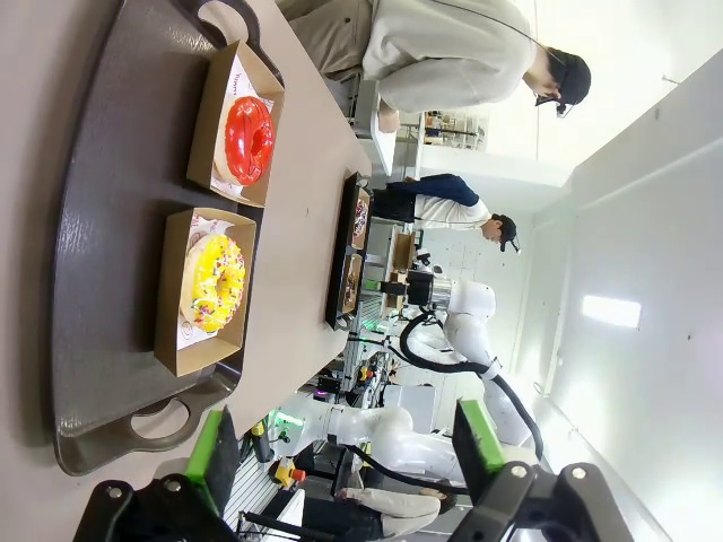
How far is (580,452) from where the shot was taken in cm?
295.8

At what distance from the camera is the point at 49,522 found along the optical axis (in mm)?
200

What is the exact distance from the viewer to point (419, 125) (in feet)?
14.269

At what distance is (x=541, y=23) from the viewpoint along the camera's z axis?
8.924 ft

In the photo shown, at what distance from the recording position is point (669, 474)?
66.76 inches

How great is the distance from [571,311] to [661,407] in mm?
1940

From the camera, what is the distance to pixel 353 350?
2.737 m

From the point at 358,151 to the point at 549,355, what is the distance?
4.086 m

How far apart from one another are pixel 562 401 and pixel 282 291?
12.767 ft

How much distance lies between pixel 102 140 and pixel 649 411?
9.896 feet

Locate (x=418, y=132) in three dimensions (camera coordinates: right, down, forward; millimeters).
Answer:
(720, -1642, 4357)

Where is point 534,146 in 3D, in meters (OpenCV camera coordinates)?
(2.237, -1.648, 4.564)

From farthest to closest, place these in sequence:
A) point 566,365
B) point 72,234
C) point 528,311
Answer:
point 528,311 > point 566,365 > point 72,234

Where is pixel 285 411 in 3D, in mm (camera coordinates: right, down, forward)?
(-198, 380, 1124)

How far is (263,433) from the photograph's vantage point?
37.78 inches

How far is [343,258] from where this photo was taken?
971 millimetres

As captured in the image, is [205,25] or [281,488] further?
[281,488]

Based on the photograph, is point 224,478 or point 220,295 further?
point 220,295

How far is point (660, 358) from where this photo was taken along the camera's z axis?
2148mm

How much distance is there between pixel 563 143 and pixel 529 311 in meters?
2.136

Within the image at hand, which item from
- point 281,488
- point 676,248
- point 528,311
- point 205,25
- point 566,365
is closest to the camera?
point 205,25

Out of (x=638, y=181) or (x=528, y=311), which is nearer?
(x=638, y=181)

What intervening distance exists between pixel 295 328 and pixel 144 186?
502 millimetres
